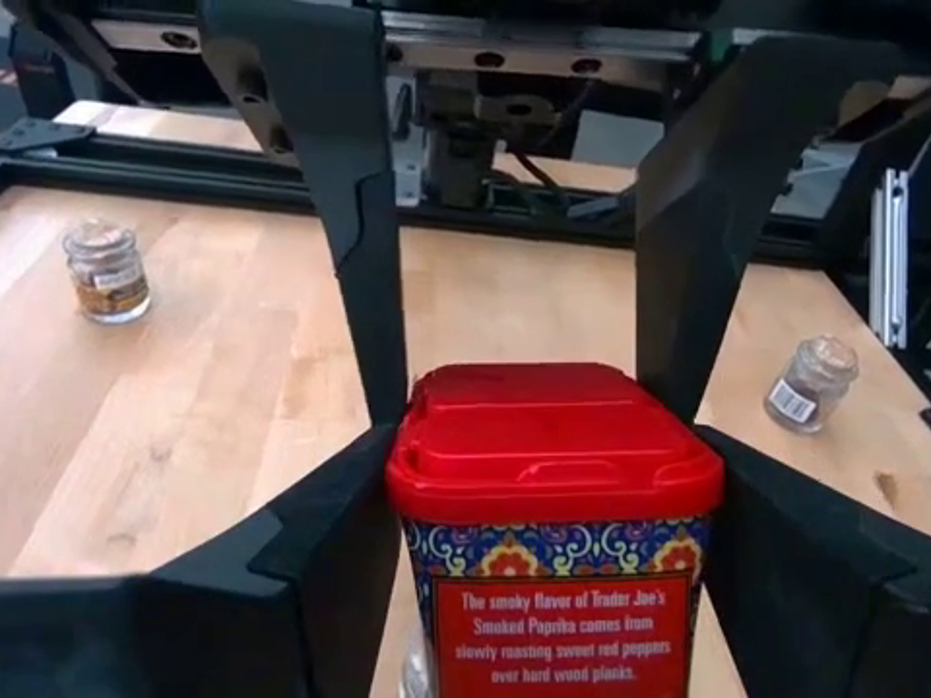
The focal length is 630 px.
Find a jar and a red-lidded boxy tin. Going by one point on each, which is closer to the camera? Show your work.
Jar: at (811, 386), depth ≈ 40.3 cm
Red-lidded boxy tin: at (557, 483), depth ≈ 8.0 cm
Comparison: 8.0 < 40.3
Answer: red-lidded boxy tin
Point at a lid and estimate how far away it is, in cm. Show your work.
Pixel: (540, 443)
Edges: (396, 444), (705, 444)
Span in the image = 705 - 396 = 309 px
True span ≈ 4.3 cm
Depth = focal length · true span / span in the image = 630 · 4.3 / 309 = 8.8 cm
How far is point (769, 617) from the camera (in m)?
0.08
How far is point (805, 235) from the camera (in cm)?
61.2
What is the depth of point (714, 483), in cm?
8.2
